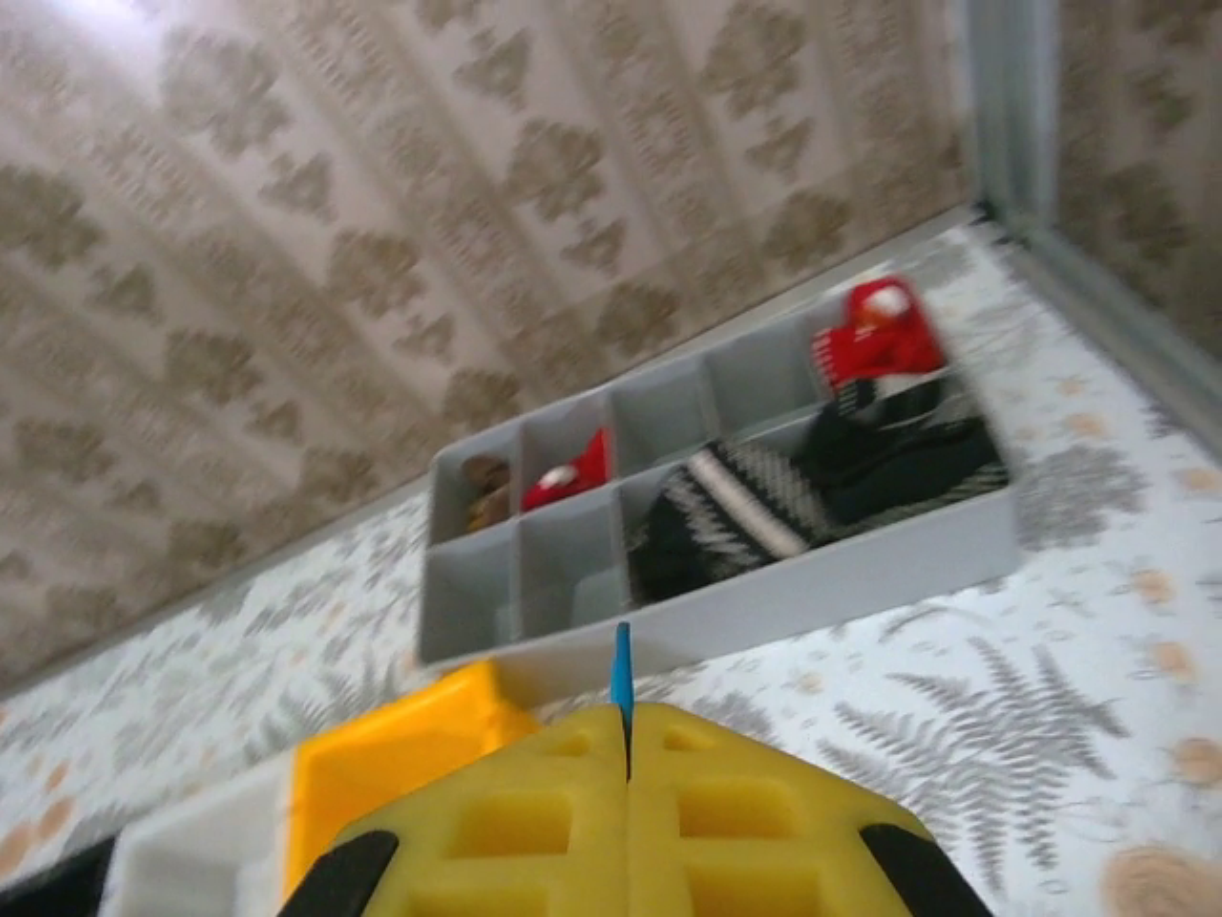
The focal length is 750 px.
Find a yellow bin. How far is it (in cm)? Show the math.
Position in the image: (354, 768)
Opposite edges: (291, 822), (497, 685)
Apparent size = √((497 − 291)² + (822 − 685)²) = 247 px
Physical size ≈ 12.4 cm
Distance from the camera = focal length × physical size / apparent size = 750 × 12.4 / 247 = 37.7 cm
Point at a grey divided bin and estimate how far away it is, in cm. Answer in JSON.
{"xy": [531, 591], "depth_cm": 40.9}
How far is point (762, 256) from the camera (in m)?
0.561
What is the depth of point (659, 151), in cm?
49.0
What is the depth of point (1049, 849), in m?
0.300
